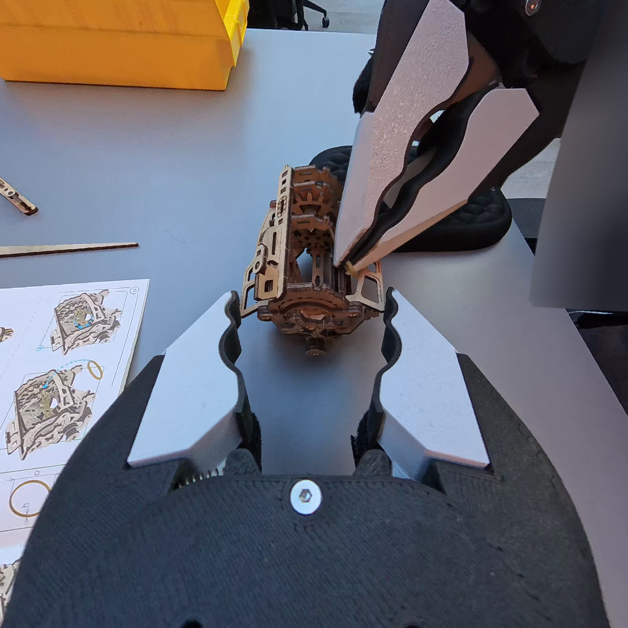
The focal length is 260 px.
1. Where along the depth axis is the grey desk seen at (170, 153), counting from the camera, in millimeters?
271 millimeters
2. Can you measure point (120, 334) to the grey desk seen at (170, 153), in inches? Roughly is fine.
8 inches
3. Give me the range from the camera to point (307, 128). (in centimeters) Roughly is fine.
31 centimeters
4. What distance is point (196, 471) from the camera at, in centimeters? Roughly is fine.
6 centimeters
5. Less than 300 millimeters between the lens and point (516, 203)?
No
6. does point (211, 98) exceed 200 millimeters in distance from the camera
Yes
